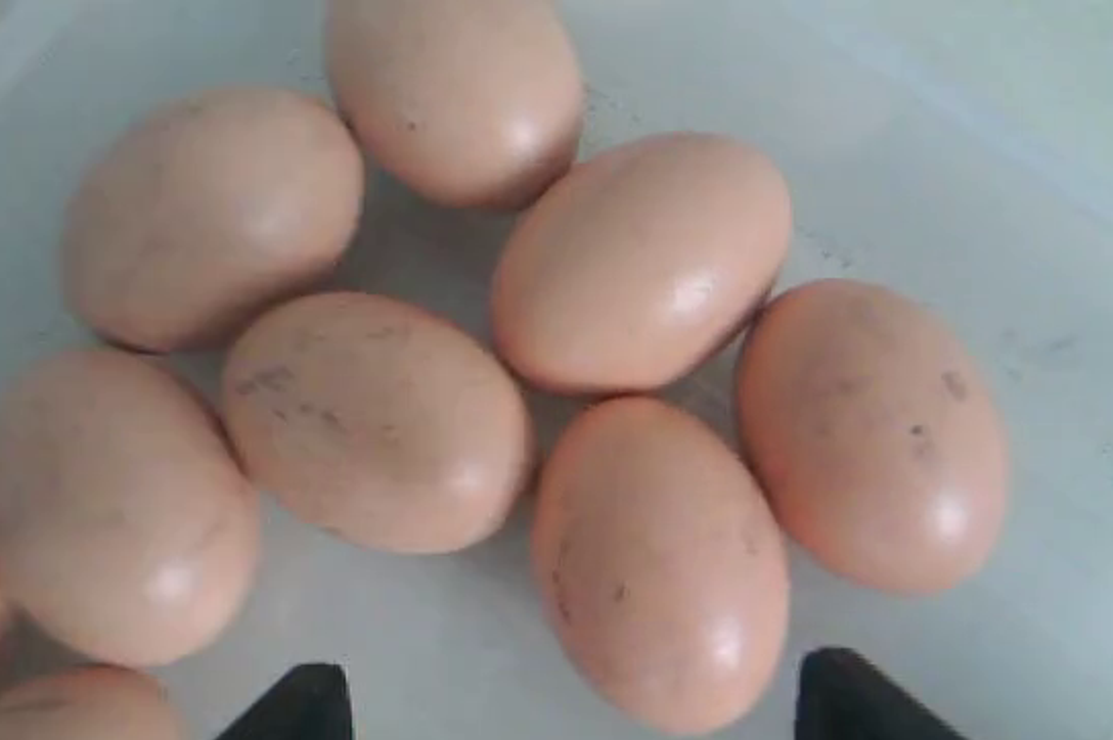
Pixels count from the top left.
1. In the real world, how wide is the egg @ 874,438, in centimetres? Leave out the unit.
4.2
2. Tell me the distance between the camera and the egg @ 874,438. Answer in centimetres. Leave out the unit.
16.8
